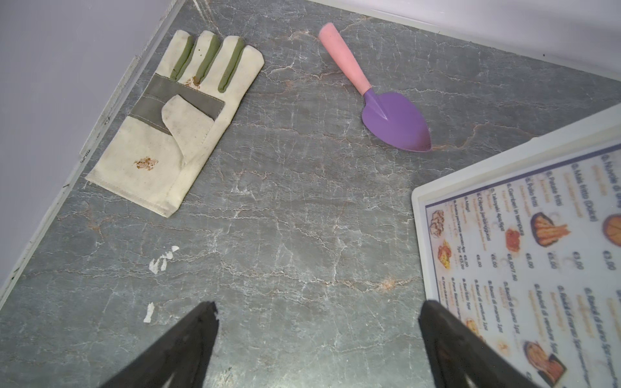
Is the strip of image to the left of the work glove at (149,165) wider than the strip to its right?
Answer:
no
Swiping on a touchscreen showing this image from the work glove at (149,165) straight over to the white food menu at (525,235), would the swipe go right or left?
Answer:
right
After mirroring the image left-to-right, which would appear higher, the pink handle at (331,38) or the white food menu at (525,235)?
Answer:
the pink handle
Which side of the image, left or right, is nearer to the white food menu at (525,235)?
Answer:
right
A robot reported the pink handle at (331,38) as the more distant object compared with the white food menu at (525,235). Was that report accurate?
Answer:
yes
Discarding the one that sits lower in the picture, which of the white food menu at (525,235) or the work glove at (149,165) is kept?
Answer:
the work glove
